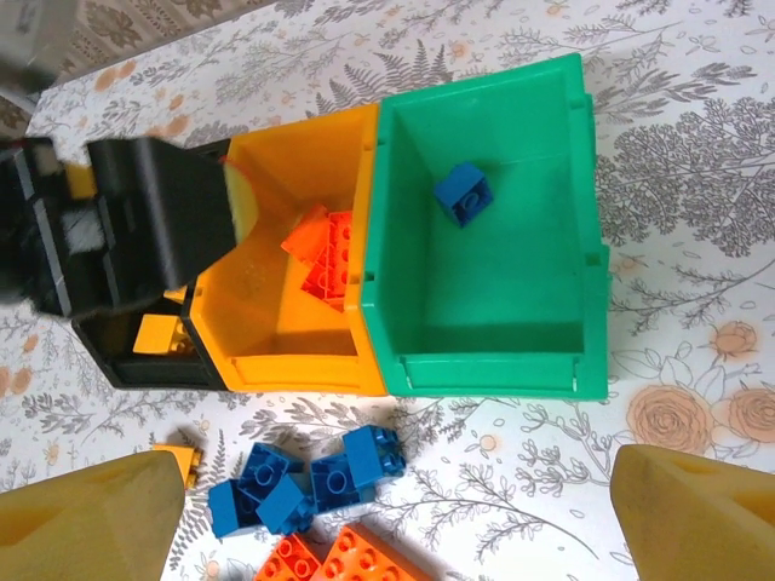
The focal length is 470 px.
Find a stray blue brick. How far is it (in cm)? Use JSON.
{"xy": [464, 193], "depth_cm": 30.3}
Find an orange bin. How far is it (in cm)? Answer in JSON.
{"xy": [273, 338], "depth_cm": 36.0}
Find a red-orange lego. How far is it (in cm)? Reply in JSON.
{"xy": [292, 562], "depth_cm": 28.3}
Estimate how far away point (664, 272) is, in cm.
27.4
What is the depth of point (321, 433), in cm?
32.5
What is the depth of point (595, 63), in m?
0.340
